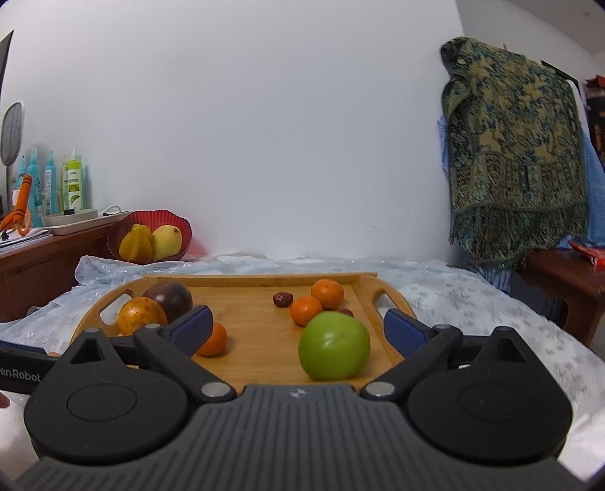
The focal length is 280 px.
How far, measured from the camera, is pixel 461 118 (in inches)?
25.25

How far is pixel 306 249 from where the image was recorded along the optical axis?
30.41 inches

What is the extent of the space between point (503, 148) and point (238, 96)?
736 mm

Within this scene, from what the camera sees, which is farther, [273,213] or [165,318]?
[273,213]

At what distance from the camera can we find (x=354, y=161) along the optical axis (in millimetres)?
722

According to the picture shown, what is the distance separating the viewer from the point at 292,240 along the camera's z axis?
2.521ft

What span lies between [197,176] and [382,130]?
527 millimetres

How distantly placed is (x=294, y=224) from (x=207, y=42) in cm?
61.7

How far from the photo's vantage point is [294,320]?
0.311m

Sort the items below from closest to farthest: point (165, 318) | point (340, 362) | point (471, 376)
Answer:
1. point (471, 376)
2. point (340, 362)
3. point (165, 318)

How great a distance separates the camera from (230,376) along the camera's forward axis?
0.739ft

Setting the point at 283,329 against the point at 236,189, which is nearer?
the point at 283,329

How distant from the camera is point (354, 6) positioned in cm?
61.9

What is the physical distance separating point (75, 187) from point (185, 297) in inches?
24.50

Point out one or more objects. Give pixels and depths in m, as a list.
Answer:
- round green apple (334,345): 0.198 m

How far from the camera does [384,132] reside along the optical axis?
0.703 metres

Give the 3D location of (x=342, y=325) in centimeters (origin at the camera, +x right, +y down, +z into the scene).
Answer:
(3.3, 6.5, 20.8)

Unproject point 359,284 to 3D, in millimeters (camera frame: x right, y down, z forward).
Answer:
(89, 65, 408)
